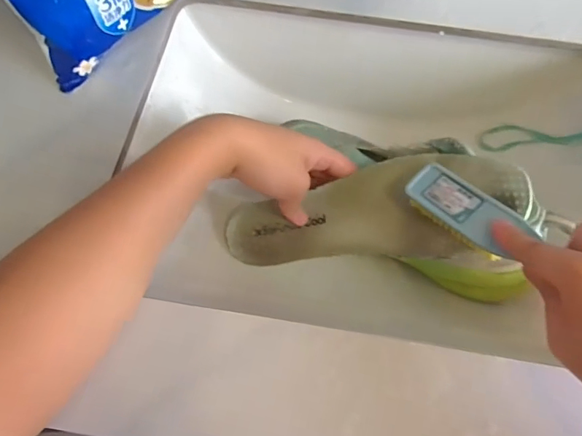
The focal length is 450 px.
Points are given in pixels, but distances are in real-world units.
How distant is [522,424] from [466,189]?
17.2 cm

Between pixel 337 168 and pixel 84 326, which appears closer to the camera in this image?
pixel 84 326

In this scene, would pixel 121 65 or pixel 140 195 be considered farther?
pixel 121 65

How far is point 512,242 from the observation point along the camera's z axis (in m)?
0.313

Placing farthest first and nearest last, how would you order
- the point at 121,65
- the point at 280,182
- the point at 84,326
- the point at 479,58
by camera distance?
the point at 479,58 > the point at 121,65 > the point at 280,182 > the point at 84,326

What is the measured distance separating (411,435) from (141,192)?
23.3 centimetres

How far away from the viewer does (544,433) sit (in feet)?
0.934

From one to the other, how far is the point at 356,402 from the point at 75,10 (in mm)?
356

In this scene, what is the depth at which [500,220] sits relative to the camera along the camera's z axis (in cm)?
33.5

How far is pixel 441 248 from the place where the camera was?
378mm

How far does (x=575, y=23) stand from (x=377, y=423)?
1.344 ft

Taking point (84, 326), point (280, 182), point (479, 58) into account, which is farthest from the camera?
point (479, 58)

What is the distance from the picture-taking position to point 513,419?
0.288 metres

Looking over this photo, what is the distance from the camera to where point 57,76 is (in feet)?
1.275

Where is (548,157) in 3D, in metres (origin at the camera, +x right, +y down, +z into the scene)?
(0.261, -0.062, 0.458)

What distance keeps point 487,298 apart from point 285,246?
0.188 metres

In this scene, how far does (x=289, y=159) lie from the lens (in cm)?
36.4

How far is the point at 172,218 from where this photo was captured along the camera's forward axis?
31.5 centimetres

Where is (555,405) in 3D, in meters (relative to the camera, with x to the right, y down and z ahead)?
(0.170, 0.120, 0.289)

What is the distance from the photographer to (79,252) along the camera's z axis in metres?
0.272

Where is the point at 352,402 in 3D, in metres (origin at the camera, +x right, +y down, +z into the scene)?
(0.040, 0.118, 0.290)

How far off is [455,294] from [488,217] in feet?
0.348

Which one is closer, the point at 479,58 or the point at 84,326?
the point at 84,326
